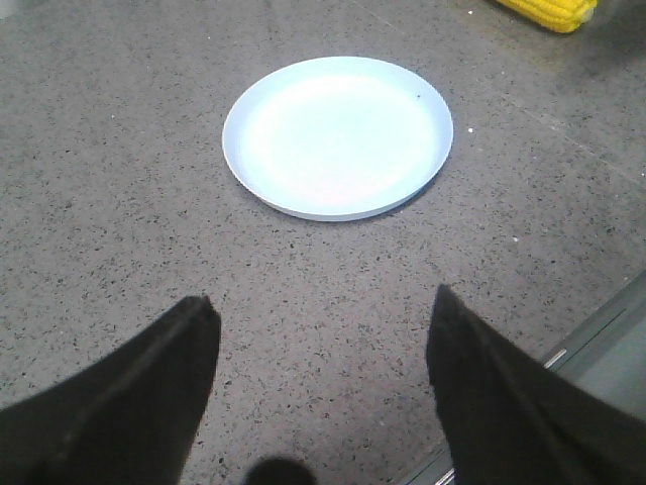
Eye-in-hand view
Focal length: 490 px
<question>Determine the distance from the plate at pixel (337, 136) to the point at (317, 31). Answer in inches. Number only.</question>
<answer>6.6</answer>
<question>The point at (486, 406) or the plate at pixel (337, 136): which one is farther away from the camera?</question>
<answer>plate at pixel (337, 136)</answer>
<question>How far apart, point to point, are the point at (345, 359) and the point at (486, 406), in inches? Number only.</question>
<answer>8.6</answer>
<question>Find the distance between the point at (502, 54) and the point at (410, 134). Answer in inches. Number only.</question>
<answer>5.8</answer>
<question>depth from camera for the point at (244, 97)
Answer in inches. Number only.</question>
<answer>16.9</answer>
<question>How far is the point at (244, 97) away from the point at (627, 410), in inches? Number only.</question>
<answer>13.9</answer>
